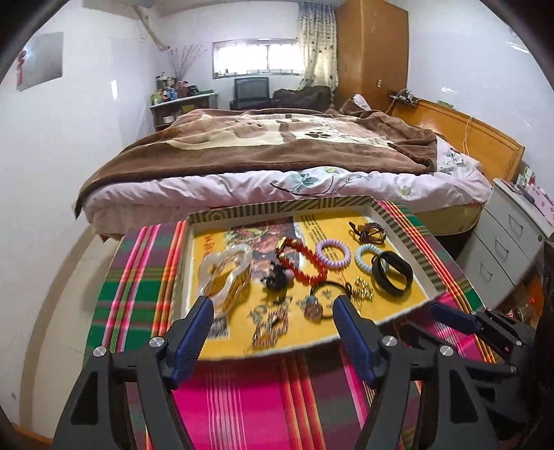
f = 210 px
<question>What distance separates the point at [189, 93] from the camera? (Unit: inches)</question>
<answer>About 77.3 in.</answer>
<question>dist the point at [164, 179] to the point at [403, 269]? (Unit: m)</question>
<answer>About 0.660 m.</answer>
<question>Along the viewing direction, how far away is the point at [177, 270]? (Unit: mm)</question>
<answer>About 231 mm.</answer>
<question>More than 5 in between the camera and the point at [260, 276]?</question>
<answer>Yes.</answer>
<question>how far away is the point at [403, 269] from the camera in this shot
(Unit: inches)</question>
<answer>About 9.9 in.</answer>
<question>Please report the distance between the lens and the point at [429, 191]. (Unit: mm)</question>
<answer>About 633 mm.</answer>
